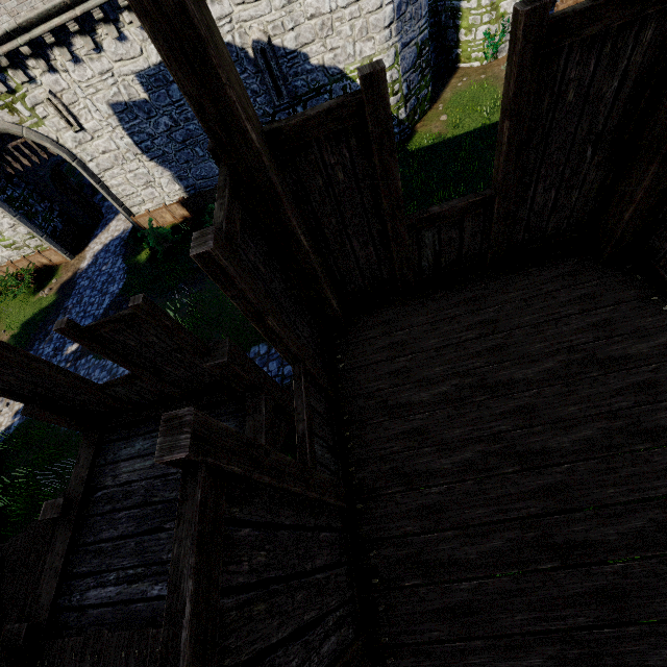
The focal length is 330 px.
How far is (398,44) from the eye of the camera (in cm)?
1320

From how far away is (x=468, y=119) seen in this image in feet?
50.6

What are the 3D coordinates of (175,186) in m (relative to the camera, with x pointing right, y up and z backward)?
(-7.86, 7.34, -16.61)

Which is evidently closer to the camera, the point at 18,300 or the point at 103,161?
the point at 103,161

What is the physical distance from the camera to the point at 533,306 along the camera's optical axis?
3309 mm

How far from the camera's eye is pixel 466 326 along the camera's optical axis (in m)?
3.40

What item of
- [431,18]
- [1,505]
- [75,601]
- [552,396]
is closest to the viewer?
[552,396]

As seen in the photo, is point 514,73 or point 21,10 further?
point 21,10

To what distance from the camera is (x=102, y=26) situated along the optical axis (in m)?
11.6

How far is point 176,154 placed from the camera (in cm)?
1540

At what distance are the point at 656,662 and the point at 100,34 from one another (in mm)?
18830

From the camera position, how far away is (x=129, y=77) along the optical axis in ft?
42.2

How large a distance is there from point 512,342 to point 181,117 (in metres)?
16.5

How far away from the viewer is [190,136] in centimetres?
1481

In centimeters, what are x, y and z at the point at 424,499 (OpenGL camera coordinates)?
(75, -136, -273)

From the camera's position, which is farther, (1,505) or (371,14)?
(371,14)

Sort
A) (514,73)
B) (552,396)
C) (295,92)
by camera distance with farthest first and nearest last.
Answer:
(295,92) > (552,396) > (514,73)

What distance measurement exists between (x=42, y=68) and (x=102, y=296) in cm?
901

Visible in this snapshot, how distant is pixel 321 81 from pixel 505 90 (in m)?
14.5

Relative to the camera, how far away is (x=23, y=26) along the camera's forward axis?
36.2ft

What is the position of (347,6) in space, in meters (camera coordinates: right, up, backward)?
(0.50, 11.69, -11.93)

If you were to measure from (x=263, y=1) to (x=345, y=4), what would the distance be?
289cm

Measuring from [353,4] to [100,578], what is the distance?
1717 centimetres
